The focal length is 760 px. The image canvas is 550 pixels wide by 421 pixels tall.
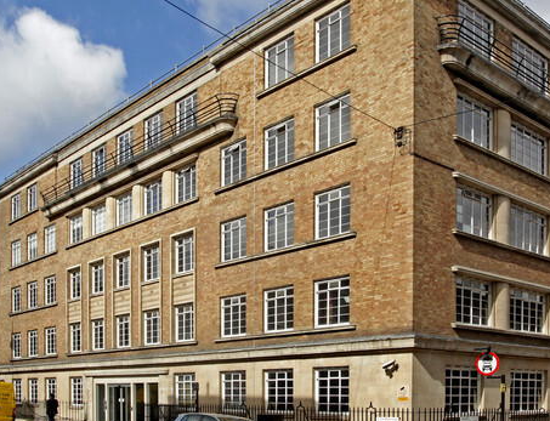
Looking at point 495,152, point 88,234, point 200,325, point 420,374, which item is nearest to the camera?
point 420,374

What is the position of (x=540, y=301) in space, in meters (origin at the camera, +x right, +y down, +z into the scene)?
(9.77, 3.34, 27.49)

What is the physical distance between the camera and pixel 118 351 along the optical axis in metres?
37.5

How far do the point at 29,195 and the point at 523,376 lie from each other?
3498cm

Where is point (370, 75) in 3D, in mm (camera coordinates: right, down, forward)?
(3089, -4341, 24124)

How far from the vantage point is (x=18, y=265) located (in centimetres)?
5037

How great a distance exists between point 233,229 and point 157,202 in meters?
7.00

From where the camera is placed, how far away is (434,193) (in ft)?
75.2

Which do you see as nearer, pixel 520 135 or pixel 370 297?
pixel 370 297

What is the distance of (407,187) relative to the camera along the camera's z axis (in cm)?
2227

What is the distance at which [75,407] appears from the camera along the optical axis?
4136cm

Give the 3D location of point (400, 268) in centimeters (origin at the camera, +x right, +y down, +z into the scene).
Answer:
(369, 171, 2219)

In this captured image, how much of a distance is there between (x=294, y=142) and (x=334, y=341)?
7392 millimetres

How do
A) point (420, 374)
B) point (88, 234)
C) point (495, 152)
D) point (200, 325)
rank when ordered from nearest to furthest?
point (420, 374)
point (495, 152)
point (200, 325)
point (88, 234)

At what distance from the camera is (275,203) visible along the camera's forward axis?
2746 cm

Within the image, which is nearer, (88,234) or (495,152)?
(495,152)

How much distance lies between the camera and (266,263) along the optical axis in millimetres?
27528

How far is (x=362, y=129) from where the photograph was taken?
79.3 ft

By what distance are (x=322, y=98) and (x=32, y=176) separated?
29173 millimetres

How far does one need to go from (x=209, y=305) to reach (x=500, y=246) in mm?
11828

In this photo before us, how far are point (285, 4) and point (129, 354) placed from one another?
18310mm

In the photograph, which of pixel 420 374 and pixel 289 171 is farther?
pixel 289 171

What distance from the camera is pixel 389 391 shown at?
2198 cm
